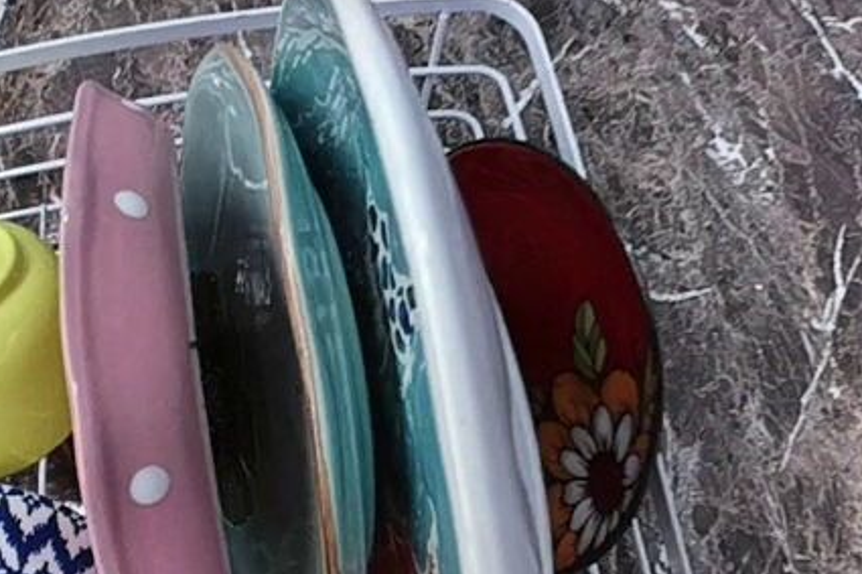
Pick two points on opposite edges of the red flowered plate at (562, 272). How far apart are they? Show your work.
Actual size ≈ 12.1 cm
Edge pixels: (526, 144), (625, 527)
Size in the image = √((625 − 526)² + (527 − 144)²) = 396 px
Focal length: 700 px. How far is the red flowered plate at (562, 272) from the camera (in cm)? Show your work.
Distance from the camera = focal length × actual size / size in the image = 700 × 12.1 / 396 = 21.4 cm
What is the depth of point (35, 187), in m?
0.287
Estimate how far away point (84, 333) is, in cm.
10.5
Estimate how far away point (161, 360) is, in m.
0.115
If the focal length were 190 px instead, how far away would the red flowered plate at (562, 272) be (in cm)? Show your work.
Distance from the camera = focal length × actual size / size in the image = 190 × 12.1 / 396 = 5.8 cm
